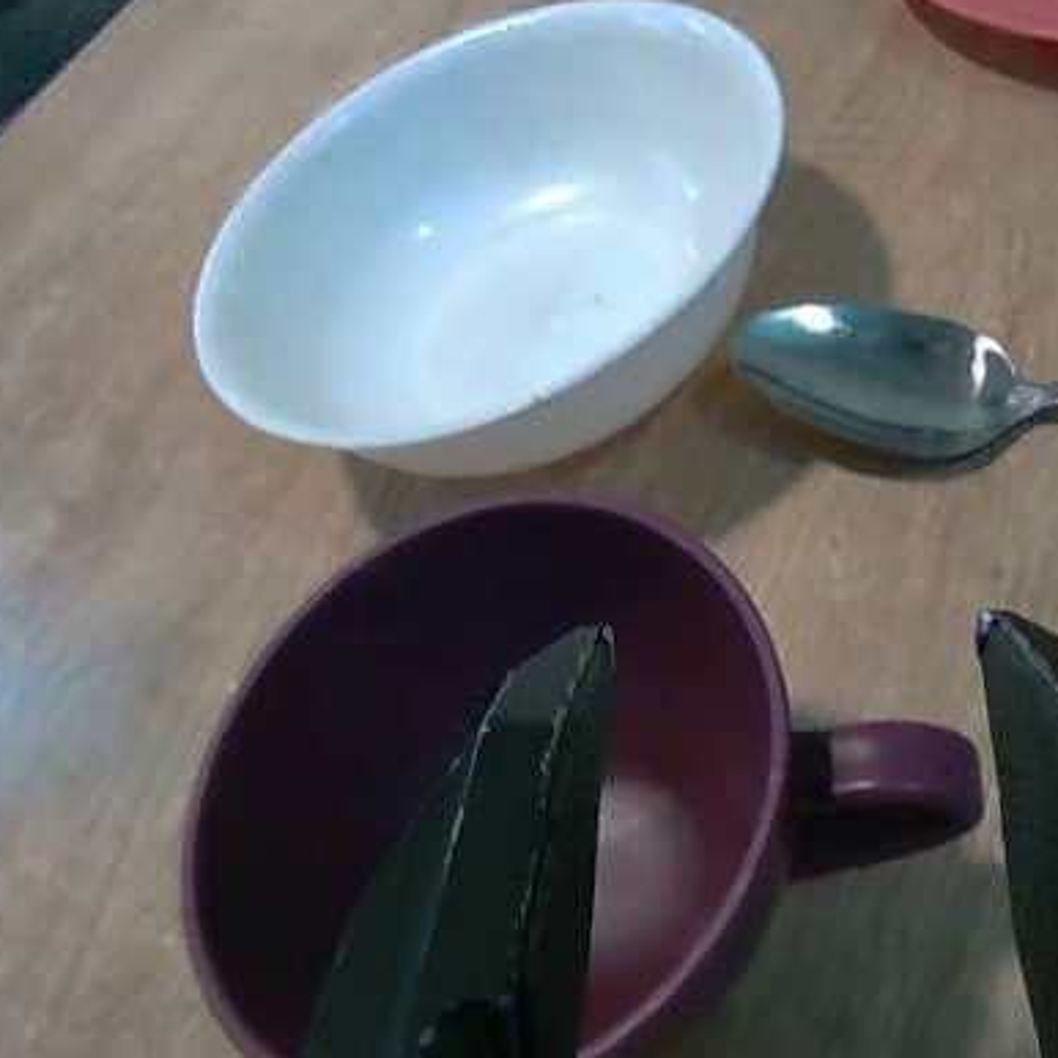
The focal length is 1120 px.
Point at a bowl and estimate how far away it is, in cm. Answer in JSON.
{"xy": [497, 250], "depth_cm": 32.1}
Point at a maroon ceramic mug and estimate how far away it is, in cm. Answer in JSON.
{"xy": [302, 807], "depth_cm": 18.6}
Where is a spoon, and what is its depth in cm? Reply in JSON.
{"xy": [897, 382], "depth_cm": 24.7}
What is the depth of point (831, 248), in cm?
28.9
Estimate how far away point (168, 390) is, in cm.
34.3
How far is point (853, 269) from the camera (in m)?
0.28
